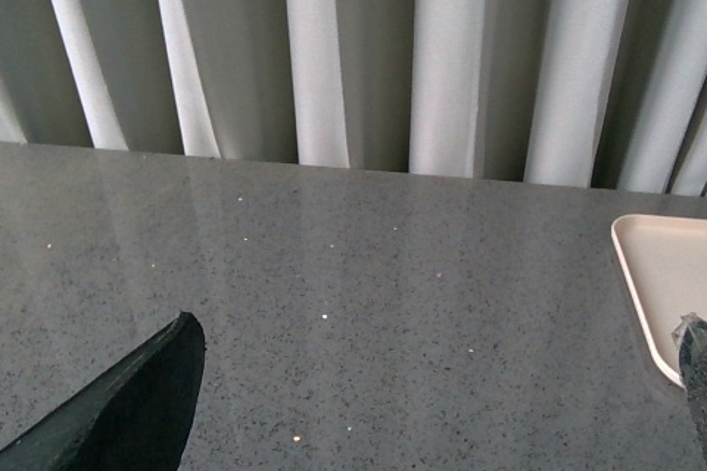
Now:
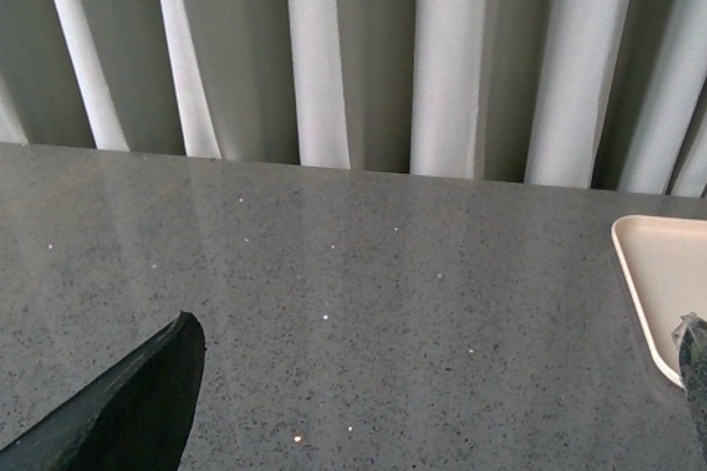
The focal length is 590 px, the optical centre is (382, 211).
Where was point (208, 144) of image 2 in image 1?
[207, 144]
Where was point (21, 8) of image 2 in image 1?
[19, 7]
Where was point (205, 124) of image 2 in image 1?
[204, 123]
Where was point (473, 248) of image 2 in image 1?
[472, 247]
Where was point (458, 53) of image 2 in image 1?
[458, 52]
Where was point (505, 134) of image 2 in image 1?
[505, 133]
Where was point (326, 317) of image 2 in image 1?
[325, 316]
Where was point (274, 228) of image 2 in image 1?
[273, 228]
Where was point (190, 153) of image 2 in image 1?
[189, 152]
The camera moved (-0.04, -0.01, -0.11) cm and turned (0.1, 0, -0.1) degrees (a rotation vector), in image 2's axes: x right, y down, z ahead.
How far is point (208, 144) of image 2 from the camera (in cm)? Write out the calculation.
In image 1: (207, 144)
Lens distortion: small
With the camera's turn undone = (207, 144) rotated by (-0.1, 0, 0.1) degrees = (207, 145)
Disparity in x = 207 - 208 = -1 px, too small to triangulate
Depth: about 68.2 cm
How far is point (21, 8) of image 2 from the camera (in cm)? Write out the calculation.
In image 1: (19, 7)
Lens distortion: small
With the camera's turn undone = (19, 7) rotated by (-0.1, 0, 0.1) degrees = (20, 8)
Disparity in x = 20 - 21 = -1 px, too small to triangulate
Depth: about 66.0 cm
